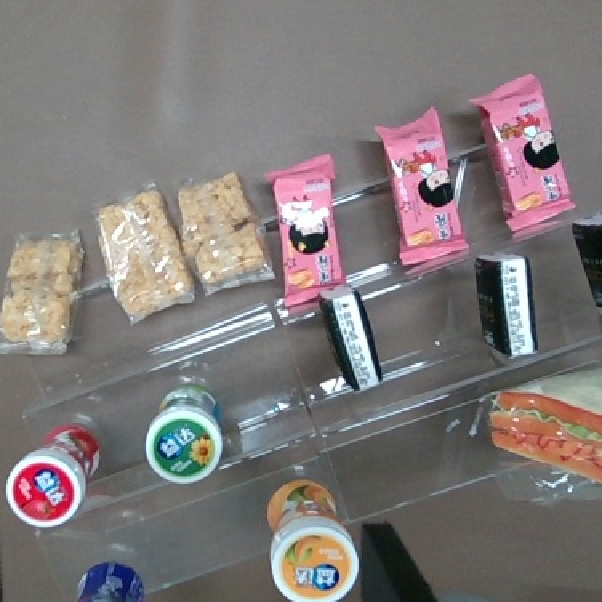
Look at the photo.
Give your best guess for how wide the pink snack packet seen at [514, 116] is. Report lengths in centimetres. No need to be exact.
Answer:
5
From end to end, how long is the pink snack packet seen at [514, 116]? Report lengths in centimetres. No need to be exact.
Answer:
12
